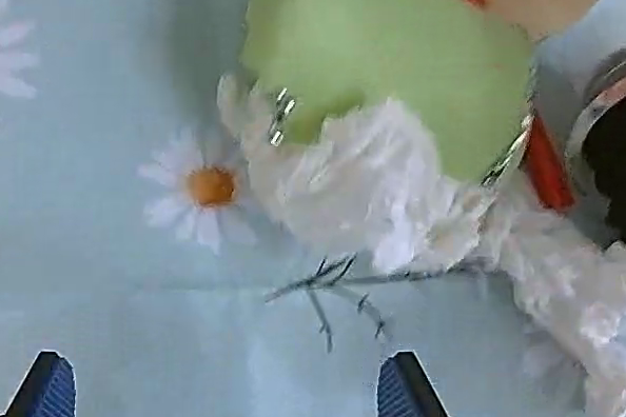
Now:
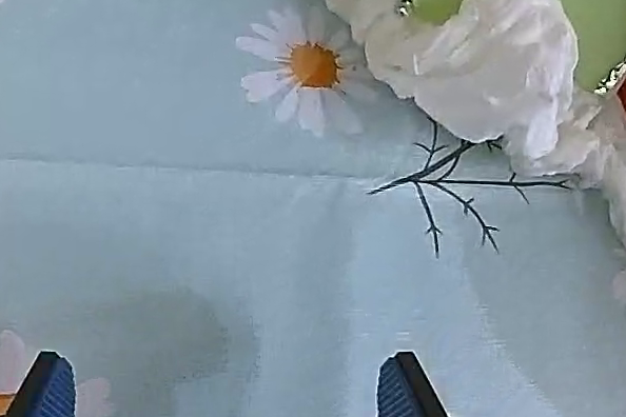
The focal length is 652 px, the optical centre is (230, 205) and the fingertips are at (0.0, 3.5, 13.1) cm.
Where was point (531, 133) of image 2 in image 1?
[378, 255]
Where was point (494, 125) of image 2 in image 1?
[347, 248]
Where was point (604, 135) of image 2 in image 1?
[503, 221]
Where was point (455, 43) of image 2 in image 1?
[314, 170]
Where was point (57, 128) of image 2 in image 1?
out of view
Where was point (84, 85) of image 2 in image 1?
[10, 222]
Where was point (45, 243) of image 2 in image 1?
out of view
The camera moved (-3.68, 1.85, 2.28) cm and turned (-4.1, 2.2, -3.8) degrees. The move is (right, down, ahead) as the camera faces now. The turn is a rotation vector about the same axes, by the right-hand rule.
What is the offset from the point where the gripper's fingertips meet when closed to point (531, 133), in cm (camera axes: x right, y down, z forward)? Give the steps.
In image 1: (378, 255)
Lens distortion: too large to triangulate
Depth ~ 13.2 cm
Right of the camera ~ 6.6 cm
Down from the camera ~ -1.6 cm
From the fingertips = (right, down, depth) - fingertips = (6.6, -1.6, 13.2) - (0.0, 3.5, 13.1) = (6.6, -5.1, 0.1) cm
Would closing now pinch that exact spot? no
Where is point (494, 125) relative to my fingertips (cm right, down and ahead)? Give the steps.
In image 1: (347, 248)
Lens distortion: too large to triangulate
Depth ~ 13.9 cm
Right of the camera ~ 6.0 cm
Down from the camera ~ -1.8 cm
From the fingertips = (right, down, depth) - fingertips = (6.0, -1.8, 13.9) - (0.0, 3.5, 13.1) = (6.0, -5.3, 0.8) cm
Would closing now pinch that exact spot? no
